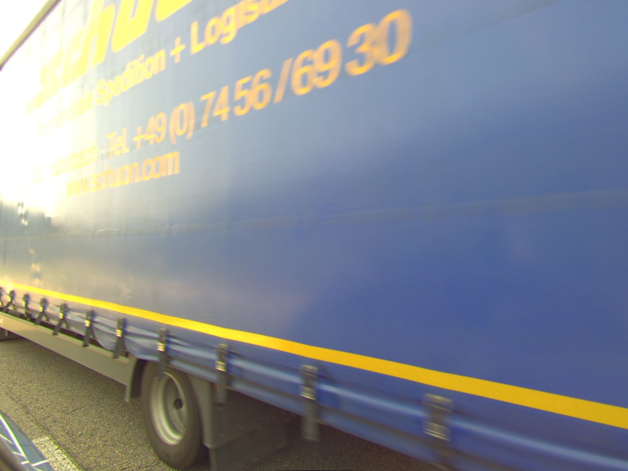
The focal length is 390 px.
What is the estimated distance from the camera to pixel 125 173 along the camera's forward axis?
280 cm

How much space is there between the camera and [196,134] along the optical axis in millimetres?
2093

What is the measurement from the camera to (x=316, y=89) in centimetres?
145

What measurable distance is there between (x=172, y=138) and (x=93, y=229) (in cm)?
118

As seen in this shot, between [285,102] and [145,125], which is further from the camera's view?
[145,125]

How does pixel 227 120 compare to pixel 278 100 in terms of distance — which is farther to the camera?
pixel 227 120

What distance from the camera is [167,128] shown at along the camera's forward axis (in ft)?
8.02

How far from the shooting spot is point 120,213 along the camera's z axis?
283cm

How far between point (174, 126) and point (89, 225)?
4.39ft

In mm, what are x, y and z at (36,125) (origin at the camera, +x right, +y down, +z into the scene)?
(-2893, -1111, 4092)

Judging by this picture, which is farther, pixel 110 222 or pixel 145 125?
pixel 110 222

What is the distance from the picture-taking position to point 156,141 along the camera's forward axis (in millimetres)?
2545

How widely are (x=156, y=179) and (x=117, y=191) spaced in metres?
0.51

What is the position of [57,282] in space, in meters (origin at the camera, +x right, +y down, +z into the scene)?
(-2.35, 0.42, 3.58)

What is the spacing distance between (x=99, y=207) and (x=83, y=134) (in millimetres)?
706

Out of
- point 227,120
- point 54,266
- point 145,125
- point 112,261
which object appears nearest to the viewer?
point 227,120

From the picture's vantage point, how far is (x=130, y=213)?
273cm

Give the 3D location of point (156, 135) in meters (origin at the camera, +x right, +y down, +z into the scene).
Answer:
(-1.03, -0.63, 2.54)

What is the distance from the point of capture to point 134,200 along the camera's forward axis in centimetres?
270

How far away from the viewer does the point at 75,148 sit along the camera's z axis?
3409 mm

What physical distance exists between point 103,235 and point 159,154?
3.03 ft

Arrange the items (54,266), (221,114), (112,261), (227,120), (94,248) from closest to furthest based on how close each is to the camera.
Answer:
1. (221,114)
2. (227,120)
3. (112,261)
4. (94,248)
5. (54,266)

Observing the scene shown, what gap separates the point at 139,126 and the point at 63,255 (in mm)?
1602
